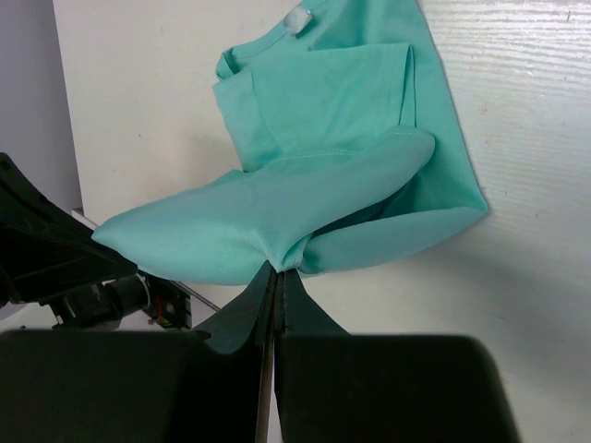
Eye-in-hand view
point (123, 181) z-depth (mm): 595
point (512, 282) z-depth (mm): 253
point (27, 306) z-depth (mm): 486
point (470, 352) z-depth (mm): 33
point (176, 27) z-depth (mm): 413
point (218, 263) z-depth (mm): 178
